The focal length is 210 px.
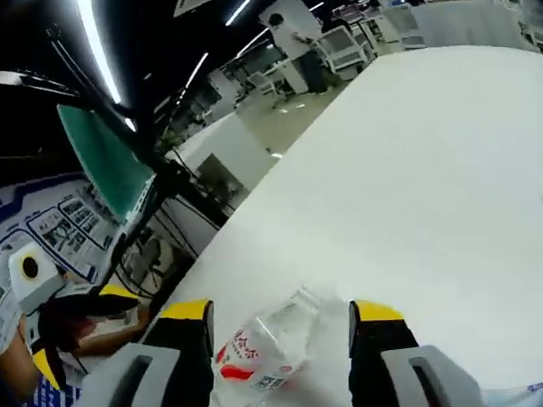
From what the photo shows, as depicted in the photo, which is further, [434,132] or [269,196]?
[269,196]

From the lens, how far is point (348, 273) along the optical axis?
0.181 metres

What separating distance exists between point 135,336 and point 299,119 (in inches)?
117.90

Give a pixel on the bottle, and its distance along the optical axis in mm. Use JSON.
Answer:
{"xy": [266, 349], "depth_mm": 126}

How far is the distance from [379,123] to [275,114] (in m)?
3.792

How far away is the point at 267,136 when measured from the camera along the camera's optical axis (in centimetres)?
316.9

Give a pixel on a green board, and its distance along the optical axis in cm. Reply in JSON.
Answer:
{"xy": [106, 159], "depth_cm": 32.1}

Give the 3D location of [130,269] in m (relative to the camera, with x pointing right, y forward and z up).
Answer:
(-1.255, 1.490, -0.578)

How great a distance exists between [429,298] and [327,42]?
2.842m

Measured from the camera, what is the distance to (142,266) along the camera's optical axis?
157.4 cm

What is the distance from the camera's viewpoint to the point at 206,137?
165.2 centimetres

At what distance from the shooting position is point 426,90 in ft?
0.904

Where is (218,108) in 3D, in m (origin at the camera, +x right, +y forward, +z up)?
(-0.751, 2.675, 1.337)

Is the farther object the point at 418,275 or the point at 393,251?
the point at 393,251

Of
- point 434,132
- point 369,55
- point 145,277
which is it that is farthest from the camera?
point 369,55

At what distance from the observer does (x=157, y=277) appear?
62.27 inches

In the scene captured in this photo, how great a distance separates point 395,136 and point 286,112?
3.531m

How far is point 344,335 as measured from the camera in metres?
0.142

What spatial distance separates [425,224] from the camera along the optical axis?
0.515 ft
